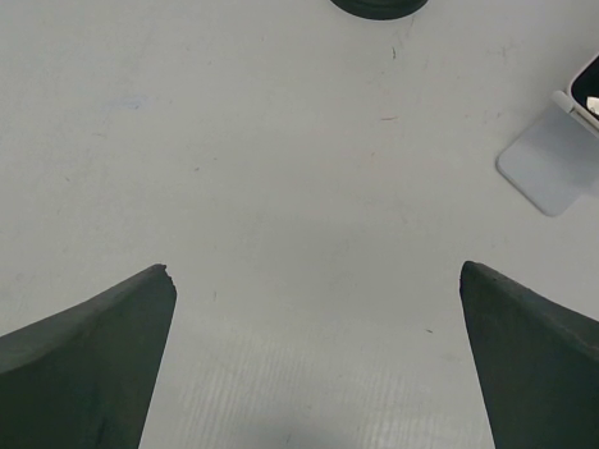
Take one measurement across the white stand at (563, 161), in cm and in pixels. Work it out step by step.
True span ≈ 6.6 cm
Opposite edges: (528, 129), (589, 186)
Span in pixels = √((589 - 528)² + (186 - 129)²) = 83 px
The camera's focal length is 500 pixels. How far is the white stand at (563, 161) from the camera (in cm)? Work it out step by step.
Depth = focal length · true span / span in pixels = 500 · 6.6 / 83 = 39.8 cm
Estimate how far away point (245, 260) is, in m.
0.366
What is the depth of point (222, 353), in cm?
34.1
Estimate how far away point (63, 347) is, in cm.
8.7
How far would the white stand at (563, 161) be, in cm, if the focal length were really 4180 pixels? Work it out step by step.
Depth = focal length · true span / span in pixels = 4180 · 6.6 / 83 = 332.4 cm
